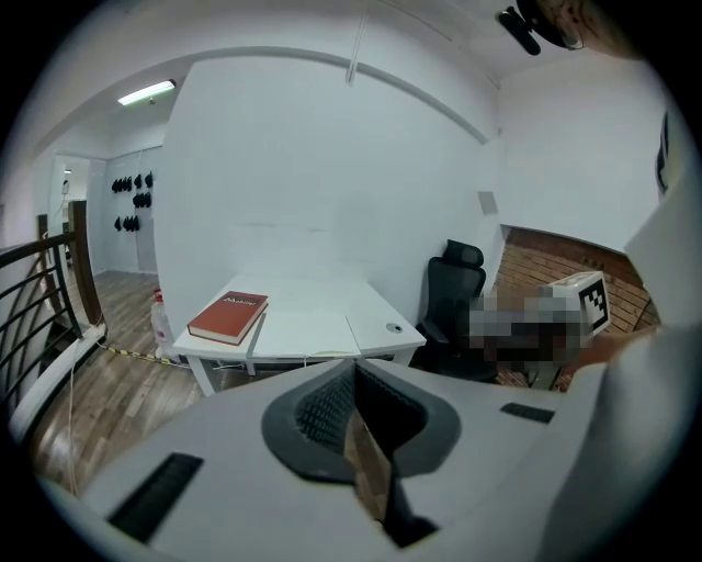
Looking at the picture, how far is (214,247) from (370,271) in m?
0.92

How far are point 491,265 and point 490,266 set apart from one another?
0.02 m

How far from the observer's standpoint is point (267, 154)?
2.193ft

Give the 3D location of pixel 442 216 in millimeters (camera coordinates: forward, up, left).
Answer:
(1082, 465, -669)

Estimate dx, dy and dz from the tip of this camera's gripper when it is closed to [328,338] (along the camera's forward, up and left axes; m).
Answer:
(0.363, -0.120, 0.075)

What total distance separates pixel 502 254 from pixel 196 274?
2.35 metres

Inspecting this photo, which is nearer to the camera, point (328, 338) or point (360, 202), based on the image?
point (328, 338)

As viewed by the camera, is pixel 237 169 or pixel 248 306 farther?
pixel 237 169

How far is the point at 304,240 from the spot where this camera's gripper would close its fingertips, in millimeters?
854

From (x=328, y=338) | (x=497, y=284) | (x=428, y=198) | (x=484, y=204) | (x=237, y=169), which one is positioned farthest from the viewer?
(x=497, y=284)

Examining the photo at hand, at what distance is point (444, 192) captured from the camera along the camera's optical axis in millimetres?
1023

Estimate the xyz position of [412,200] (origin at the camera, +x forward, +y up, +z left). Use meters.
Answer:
(0.976, 0.517, -0.400)

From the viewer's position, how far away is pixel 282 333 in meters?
0.46

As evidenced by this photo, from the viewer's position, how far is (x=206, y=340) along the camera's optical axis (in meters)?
0.35

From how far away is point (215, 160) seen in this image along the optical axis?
0.59 meters

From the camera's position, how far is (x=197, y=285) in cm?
76.1

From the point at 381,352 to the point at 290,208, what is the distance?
795 mm

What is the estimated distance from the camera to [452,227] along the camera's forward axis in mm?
1141

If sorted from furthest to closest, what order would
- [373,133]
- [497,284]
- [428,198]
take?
[497,284] → [428,198] → [373,133]

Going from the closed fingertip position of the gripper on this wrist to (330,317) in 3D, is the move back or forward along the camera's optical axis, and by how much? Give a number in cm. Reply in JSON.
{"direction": "forward", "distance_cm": 48.2}

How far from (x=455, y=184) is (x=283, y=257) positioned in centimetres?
131.3

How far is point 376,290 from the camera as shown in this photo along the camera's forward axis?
1115mm

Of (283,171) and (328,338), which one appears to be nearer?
(328,338)

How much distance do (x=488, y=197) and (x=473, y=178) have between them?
19.9cm

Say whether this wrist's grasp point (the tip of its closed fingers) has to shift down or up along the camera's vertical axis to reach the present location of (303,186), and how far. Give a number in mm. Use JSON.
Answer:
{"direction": "up", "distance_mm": 544}

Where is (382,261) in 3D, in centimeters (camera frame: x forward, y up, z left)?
(105.6, 11.9, -20.1)

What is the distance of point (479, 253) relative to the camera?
1073 millimetres
